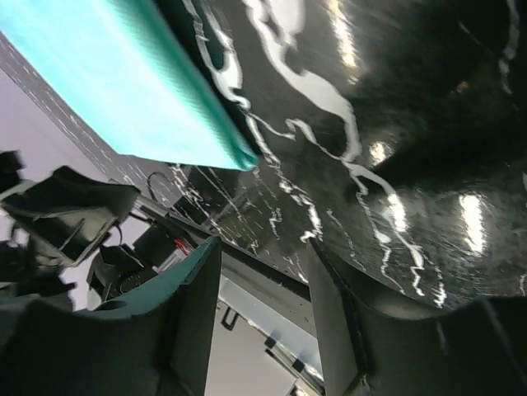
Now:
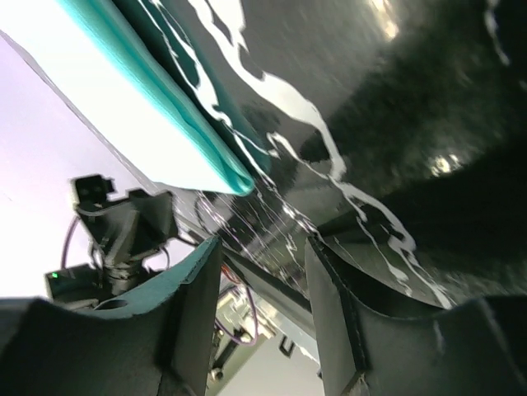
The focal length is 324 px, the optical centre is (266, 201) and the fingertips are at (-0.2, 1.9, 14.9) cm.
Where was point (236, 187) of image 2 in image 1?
[240, 164]
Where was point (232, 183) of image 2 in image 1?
[237, 161]
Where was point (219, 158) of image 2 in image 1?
[228, 138]
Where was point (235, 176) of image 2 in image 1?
[240, 154]
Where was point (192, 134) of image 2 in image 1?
[204, 114]
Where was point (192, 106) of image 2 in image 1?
[207, 87]
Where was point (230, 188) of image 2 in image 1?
[234, 165]
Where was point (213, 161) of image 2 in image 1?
[222, 140]
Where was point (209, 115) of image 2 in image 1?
[223, 97]
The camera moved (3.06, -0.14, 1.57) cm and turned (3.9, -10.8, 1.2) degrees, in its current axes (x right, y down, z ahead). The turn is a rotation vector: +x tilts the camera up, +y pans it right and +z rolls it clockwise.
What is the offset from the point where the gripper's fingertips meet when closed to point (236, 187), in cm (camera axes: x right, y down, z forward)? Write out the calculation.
In image 1: (240, 164)
Lens distortion: small
Corrected for the turn = (240, 164) rotated by (-3.9, 10.8, -1.2) degrees = (301, 186)
Disparity in x = 301 − 236 = 65 px
Pixels from centre = 301 − 266 = 35 px
Depth = (focal length × move right − pixels from centre × move ahead) ÷ disparity = (324 × 3.06 − 35 × 1.57) ÷ 65 = (991.44 − 54.95) ÷ 65 = 936.49 ÷ 65 = 14.4 cm
Right of the camera = (x − centre x) × depth ÷ focal length = (236 − 266) × 14.4 ÷ 324 = -1.3 cm
Down from the camera = (y − centre y) × depth ÷ focal length = (187 − 201) × 14.4 ÷ 324 = -0.6 cm
From the fingertips = (right, down, depth) − fingertips = (-1.3, -0.6, 14.4) − (-0.2, 1.9, 14.9) = (-1.1, -2.5, -0.5) cm
Between the fingers? no
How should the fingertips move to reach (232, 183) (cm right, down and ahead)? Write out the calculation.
In image 1: (237, 161)
Lens distortion: small
Corrected for the turn = (237, 161) rotated by (-3.9, 10.8, -1.2) degrees = (298, 183)
Disparity in x = 298 − 232 = 66 px
Pixels from centre = 298 − 266 = 32 px
Depth = (focal length × move right − pixels from centre × move ahead) ÷ disparity = (324 × 3.06 − 32 × 1.57) ÷ 66 = (991.44 − 50.24) ÷ 66 = 941.2 ÷ 66 = 14.3 cm
Right of the camera = (x − centre x) × depth ÷ focal length = (232 − 266) × 14.3 ÷ 324 = -1.5 cm
Down from the camera = (y − centre y) × depth ÷ focal length = (183 − 201) × 14.3 ÷ 324 = -0.8 cm
From the fingertips = (right, down, depth) − fingertips = (-1.5, -0.8, 14.3) − (-0.2, 1.9, 14.9) = (-1.3, -2.7, -0.6) cm
Between the fingers? no
